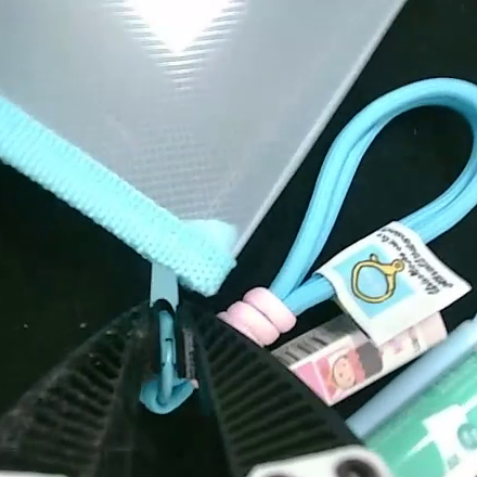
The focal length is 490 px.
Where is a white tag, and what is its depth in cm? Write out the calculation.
Pixel: (389, 281)
Opposite edges: (347, 312), (431, 252)
Apparent span = sqrt((431 - 347)**2 + (312 - 252)**2) = 103 px
Actual span ~ 2.9 cm
Depth = focal length * actual span / apparent span = 490 * 2.9 / 103 = 13.8 cm
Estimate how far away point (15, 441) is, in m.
0.086
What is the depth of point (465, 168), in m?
0.151
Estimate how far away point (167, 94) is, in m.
0.137
